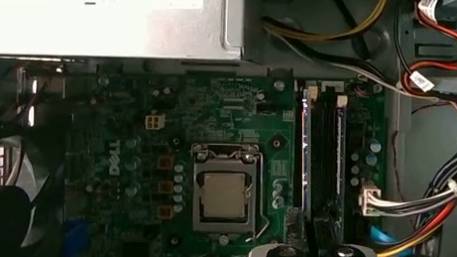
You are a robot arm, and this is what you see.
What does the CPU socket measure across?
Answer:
4.9 centimetres
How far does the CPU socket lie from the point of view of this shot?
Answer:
28.7 centimetres
